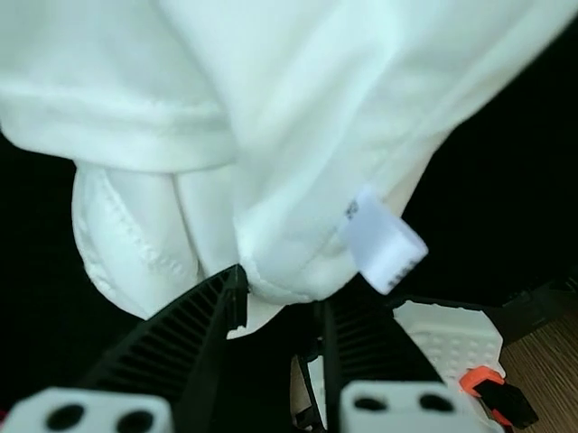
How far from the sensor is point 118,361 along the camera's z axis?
0.291ft

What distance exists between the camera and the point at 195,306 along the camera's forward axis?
106 mm

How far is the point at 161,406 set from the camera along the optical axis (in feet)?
0.249

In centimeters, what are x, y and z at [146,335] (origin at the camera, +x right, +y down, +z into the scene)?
(-3.3, 2.9, 9.6)

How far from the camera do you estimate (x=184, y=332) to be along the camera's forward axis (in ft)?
0.324

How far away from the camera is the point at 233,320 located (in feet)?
0.391

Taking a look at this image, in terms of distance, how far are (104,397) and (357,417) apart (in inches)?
1.85

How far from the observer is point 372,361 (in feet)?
0.297

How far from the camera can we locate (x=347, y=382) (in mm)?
85

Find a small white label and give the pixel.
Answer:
(385, 240)

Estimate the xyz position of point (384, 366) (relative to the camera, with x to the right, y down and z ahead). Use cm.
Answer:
(2.1, 3.4, 8.9)

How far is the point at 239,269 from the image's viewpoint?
13.0cm
